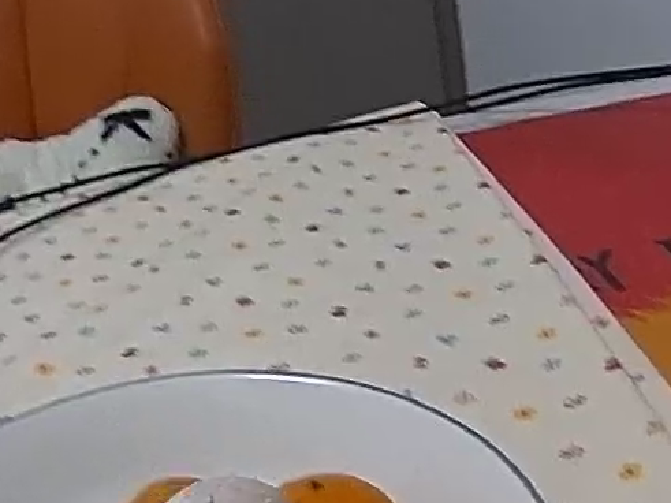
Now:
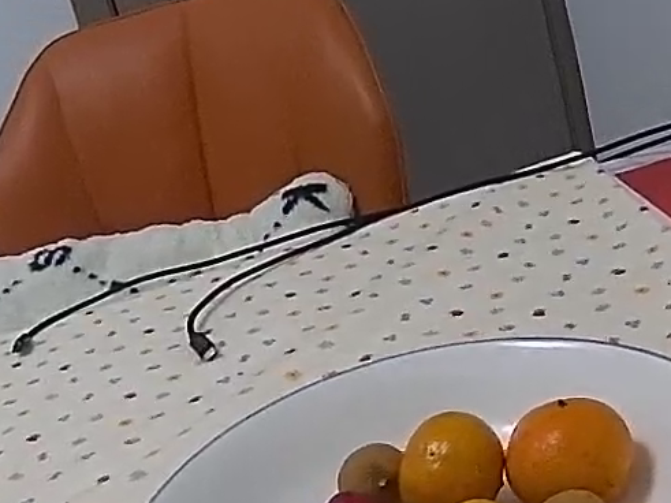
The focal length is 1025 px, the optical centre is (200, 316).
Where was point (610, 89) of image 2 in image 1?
[485, 16]
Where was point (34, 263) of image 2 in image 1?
out of view
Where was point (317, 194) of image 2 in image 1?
[140, 122]
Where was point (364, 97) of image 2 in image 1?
[198, 19]
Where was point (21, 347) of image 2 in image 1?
out of view
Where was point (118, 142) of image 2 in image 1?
out of view
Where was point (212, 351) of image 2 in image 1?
out of view
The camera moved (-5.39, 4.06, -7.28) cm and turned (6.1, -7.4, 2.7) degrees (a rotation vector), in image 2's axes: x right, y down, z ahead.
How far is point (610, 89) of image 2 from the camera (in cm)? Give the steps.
Same point in image 1: (485, 16)
Lens distortion: too large to triangulate
Estimated depth ~ 170.9 cm
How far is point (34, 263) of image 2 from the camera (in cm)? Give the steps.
Same point in image 1: out of view, so can't triangulate
Estimated depth ~ 105.1 cm
